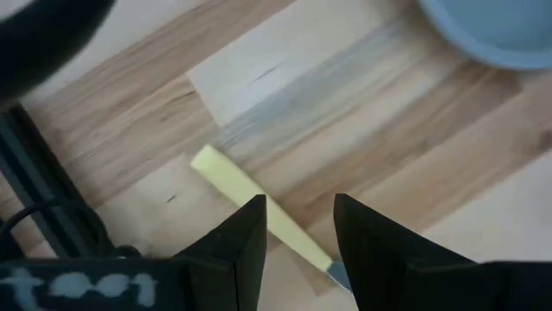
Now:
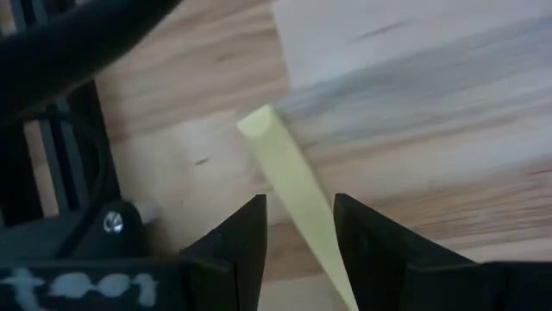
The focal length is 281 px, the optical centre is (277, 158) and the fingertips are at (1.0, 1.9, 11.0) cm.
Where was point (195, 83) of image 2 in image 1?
[148, 143]
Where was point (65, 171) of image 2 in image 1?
[65, 241]
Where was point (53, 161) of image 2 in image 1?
[52, 237]
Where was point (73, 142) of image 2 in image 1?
[65, 217]
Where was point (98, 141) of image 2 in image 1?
[86, 210]
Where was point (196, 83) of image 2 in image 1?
[149, 143]
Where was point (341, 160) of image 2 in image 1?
[268, 165]
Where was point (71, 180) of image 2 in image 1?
[73, 247]
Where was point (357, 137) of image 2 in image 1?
[273, 147]
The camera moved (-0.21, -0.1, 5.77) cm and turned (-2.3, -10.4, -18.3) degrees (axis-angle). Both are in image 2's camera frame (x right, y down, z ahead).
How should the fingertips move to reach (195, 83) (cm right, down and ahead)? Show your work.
Same point in image 1: (148, 143)
Lens distortion: small
Without the rotation = (148, 143) rotated by (2.3, 10.4, 18.3) degrees = (216, 103)
Parallax in x = 216 - 195 = 21 px
Pixels from centre = 216 - 277 = -61 px
Depth = (focal length * move right - pixels from centre * move ahead) / parallax = (281 * (-0.21) - (-61) * 5.77) / 21 = (-59.01 - (-351.97)) / 21 = 292.96 / 21 = 14.0 cm
Right of the camera = (x - centre x) * depth / focal length = (195 - 277) * 14.0 / 281 = -4.1 cm
Down from the camera = (y - centre y) * depth / focal length = (83 - 158) * 14.0 / 281 = -3.7 cm
From the fingertips = (right, down, depth) - fingertips = (-4.1, -3.7, 14.0) - (1.0, 1.9, 11.0) = (-5.1, -5.6, 3.0) cm
Is that point where the fingertips would close? no
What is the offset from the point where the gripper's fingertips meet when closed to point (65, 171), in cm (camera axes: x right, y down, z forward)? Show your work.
Same point in image 1: (65, 241)
Lens distortion: small
Without the rotation = (65, 241) rotated by (2.3, 10.4, 18.3) degrees = (125, 166)
Parallax in x = 125 - 65 = 60 px
Pixels from centre = 125 - 277 = -152 px
Depth = (focal length * move right - pixels from centre * move ahead) / parallax = (281 * (-0.21) - (-152) * 5.77) / 60 = (-59.01 - (-877.04)) / 60 = 818.03 / 60 = 13.6 cm
Right of the camera ~ -10.5 cm
Down from the camera ~ 0.6 cm
From the fingertips = (right, down, depth) - fingertips = (-10.5, 0.6, 13.6) - (1.0, 1.9, 11.0) = (-11.5, -1.3, 2.6) cm
Is that point where the fingertips would close? no
